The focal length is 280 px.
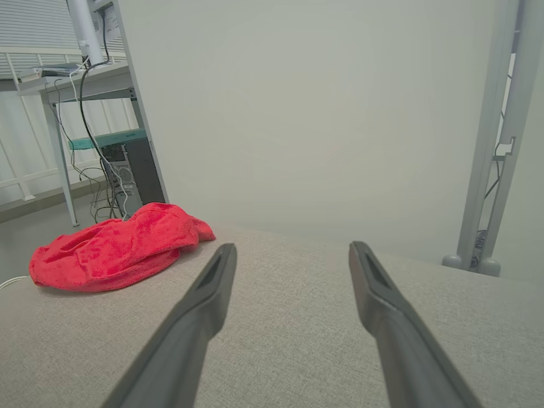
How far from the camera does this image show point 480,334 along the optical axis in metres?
0.238

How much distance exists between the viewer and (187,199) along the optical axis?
1050 mm

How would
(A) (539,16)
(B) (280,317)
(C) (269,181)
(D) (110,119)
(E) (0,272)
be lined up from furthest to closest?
(D) (110,119), (E) (0,272), (C) (269,181), (A) (539,16), (B) (280,317)

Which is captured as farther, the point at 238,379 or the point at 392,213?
the point at 392,213

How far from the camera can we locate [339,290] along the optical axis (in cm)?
32.7

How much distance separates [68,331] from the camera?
1.044ft

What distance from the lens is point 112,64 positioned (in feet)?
3.425

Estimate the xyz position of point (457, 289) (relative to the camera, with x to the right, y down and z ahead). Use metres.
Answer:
(0.221, 0.102, 0.312)

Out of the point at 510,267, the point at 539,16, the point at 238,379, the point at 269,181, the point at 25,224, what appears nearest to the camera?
the point at 238,379

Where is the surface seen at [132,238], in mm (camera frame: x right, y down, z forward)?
(-201, 50, 413)

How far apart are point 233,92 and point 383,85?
15.56 inches

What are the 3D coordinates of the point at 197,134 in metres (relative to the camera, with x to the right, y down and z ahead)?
(-0.233, -0.216, 0.911)

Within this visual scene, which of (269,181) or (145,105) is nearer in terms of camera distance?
(269,181)

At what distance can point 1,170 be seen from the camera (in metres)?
2.041

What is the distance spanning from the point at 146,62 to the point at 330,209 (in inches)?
28.67

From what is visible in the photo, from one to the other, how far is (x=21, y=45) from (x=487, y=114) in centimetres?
269.6

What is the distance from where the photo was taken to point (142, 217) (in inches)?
17.61

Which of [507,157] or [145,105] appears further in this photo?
[145,105]

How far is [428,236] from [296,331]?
1.634ft

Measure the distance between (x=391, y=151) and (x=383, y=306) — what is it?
0.609 metres

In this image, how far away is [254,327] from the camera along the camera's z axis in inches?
11.07

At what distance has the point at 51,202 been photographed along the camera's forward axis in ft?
7.524

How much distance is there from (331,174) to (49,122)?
1598 mm
